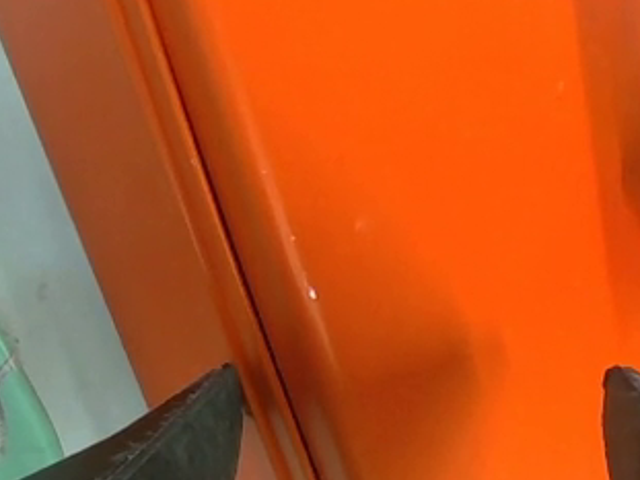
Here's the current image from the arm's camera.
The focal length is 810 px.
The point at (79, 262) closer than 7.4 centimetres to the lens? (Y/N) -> N.
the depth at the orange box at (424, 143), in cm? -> 15.6
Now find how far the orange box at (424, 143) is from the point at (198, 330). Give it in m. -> 0.056
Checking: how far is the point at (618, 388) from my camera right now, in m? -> 0.129
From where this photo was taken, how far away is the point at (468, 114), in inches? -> 6.4
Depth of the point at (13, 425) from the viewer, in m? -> 0.167
